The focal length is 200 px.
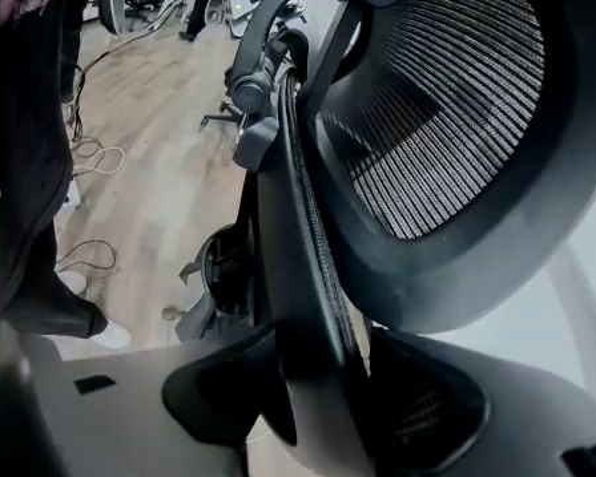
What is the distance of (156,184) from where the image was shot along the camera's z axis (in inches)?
42.92

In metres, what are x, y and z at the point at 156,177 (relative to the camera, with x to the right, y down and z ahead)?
(-0.880, -0.363, 1.107)

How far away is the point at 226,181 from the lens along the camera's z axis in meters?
1.436

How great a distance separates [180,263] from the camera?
99.0 centimetres

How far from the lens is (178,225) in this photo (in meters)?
1.077

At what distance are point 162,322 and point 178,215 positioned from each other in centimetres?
58.1

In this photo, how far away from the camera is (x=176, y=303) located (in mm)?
890

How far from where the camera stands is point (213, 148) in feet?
4.927

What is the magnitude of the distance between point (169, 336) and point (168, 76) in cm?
228.4

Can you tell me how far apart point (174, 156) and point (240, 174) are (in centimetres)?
49.9

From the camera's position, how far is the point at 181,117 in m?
1.436

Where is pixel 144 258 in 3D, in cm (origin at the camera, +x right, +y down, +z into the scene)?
(-76.1, 10.1, 89.4)

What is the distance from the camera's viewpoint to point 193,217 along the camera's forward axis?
115.3 cm

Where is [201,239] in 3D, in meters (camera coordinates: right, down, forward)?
(-0.552, 0.010, 1.120)

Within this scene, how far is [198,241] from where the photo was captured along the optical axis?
43.68 inches
